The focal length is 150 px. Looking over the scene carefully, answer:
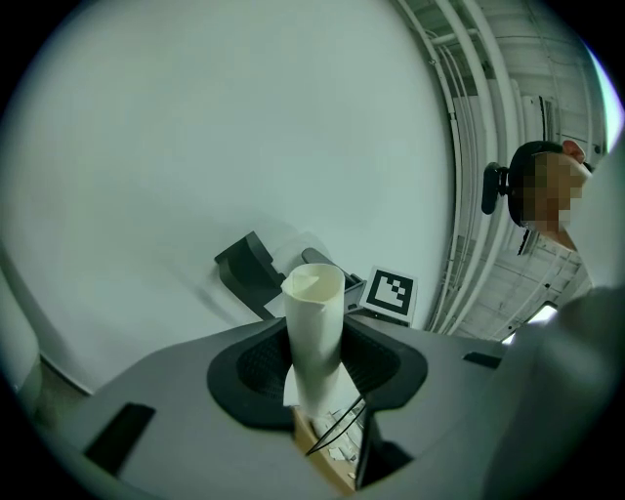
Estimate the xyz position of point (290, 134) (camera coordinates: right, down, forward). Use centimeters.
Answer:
(-4.5, -23.4, 25.6)

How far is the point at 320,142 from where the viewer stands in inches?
11.53

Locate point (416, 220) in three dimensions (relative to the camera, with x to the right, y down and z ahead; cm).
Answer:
(52.8, -14.4, 65.5)

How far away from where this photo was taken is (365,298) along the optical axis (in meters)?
0.167

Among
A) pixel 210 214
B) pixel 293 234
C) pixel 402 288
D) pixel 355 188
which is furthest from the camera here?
pixel 355 188

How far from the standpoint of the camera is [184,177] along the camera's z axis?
188 millimetres

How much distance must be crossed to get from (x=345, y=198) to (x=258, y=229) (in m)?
0.237

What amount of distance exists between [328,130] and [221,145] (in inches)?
9.37

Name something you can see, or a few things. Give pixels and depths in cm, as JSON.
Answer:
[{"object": "old roll", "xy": [314, 331], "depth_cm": 6.9}]

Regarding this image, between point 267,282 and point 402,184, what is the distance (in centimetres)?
59.8

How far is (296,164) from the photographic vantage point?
28.5 centimetres

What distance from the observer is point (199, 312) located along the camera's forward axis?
0.266 metres

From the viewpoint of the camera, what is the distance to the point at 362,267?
0.510m

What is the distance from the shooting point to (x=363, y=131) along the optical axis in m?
0.340

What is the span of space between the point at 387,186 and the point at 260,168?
415mm

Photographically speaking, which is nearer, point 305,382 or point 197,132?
point 305,382

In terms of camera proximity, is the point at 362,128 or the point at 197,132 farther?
the point at 362,128

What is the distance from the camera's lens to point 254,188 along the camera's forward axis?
0.260 meters
